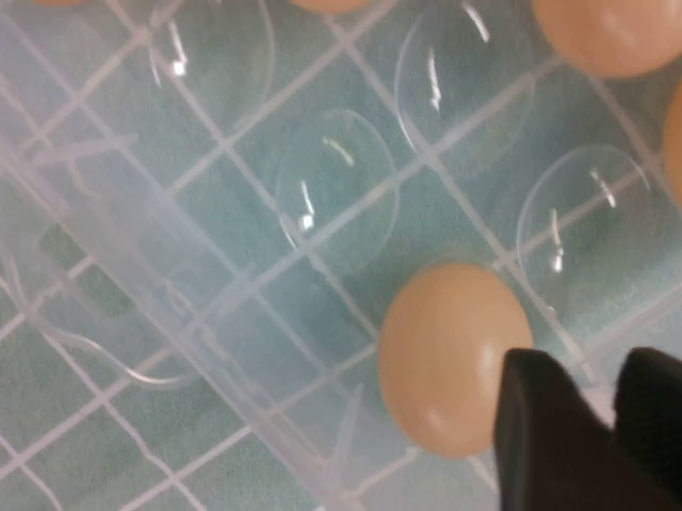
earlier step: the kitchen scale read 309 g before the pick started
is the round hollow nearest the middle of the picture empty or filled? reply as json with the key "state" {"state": "empty"}
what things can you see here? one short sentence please a few brown eggs, a clear plastic holder with round hollows, a green tiled surface with pale lines, and dark gripper fingers.
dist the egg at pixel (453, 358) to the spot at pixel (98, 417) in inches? It comes to 5.4 inches.
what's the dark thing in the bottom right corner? the gripper's fingers
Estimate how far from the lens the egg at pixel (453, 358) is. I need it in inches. Somewhere near 6.6 inches.
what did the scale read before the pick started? 309 g
